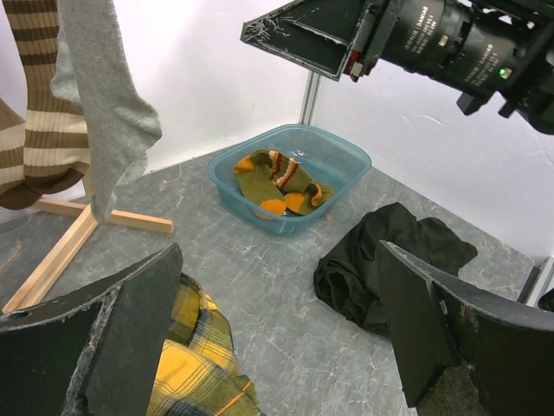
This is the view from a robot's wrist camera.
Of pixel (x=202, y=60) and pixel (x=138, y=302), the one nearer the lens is pixel (x=138, y=302).
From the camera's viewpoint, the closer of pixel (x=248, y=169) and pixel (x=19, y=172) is pixel (x=19, y=172).
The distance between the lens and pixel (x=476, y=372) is 73mm.
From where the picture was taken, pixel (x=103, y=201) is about 359mm away.
